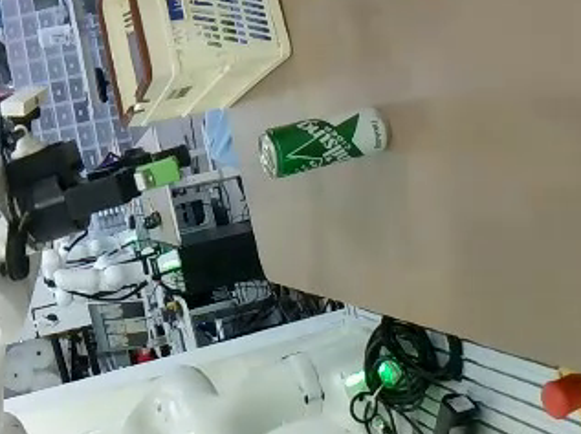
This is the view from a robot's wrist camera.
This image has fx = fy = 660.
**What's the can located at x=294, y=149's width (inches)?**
1.8 inches

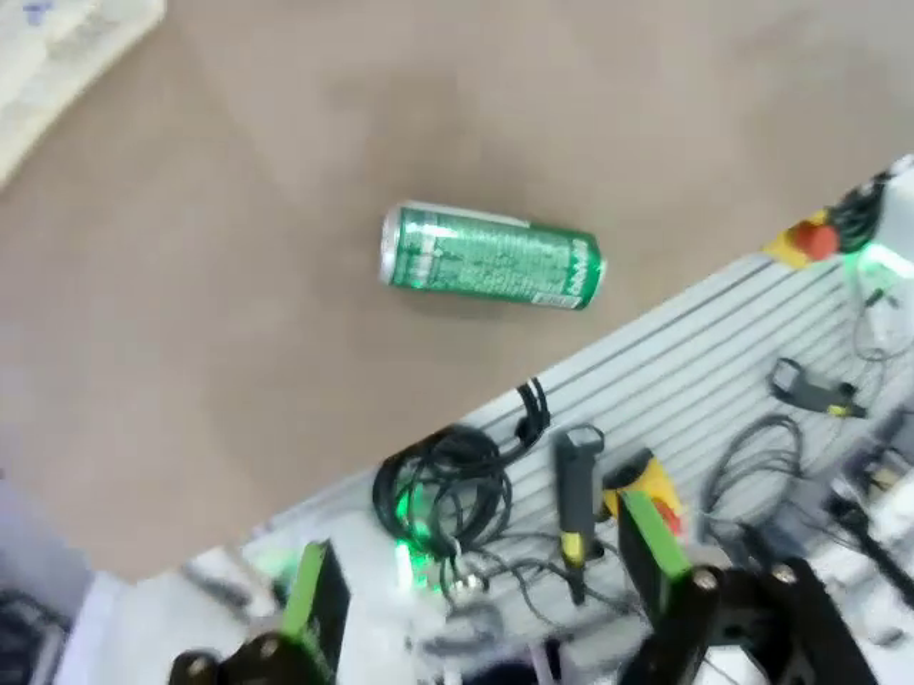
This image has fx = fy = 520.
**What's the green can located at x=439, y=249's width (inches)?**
1.9 inches

